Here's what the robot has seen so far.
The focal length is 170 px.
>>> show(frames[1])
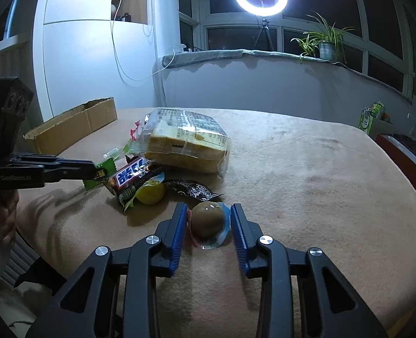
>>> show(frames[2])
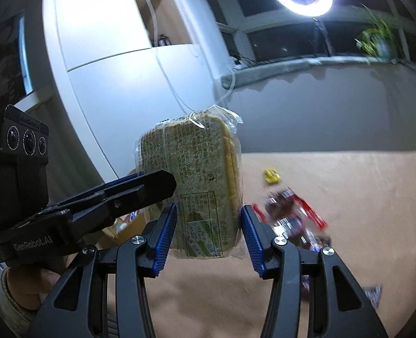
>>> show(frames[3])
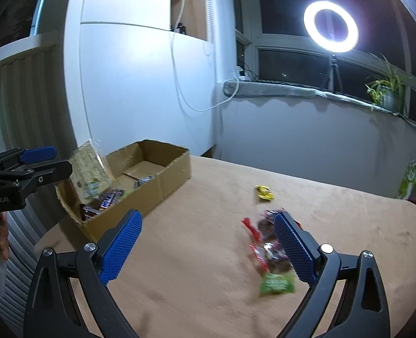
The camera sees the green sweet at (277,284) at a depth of 148 mm.
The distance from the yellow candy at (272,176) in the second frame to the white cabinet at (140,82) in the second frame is 451 mm.
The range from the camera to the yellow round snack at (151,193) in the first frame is 140 mm.
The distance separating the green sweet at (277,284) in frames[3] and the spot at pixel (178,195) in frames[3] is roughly 235 mm.
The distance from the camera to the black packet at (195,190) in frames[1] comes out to 144 mm.
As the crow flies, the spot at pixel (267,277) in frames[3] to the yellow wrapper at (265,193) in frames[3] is 170 mm.
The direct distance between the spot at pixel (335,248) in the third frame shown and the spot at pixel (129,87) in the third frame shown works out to 541 mm.
